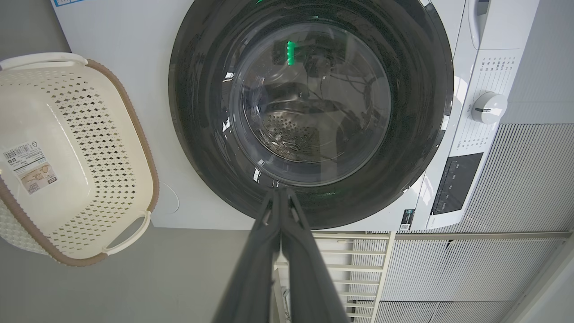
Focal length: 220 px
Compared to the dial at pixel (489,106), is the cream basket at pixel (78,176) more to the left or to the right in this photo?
left
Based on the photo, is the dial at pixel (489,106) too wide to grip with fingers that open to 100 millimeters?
No
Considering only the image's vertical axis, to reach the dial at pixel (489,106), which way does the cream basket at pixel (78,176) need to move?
up
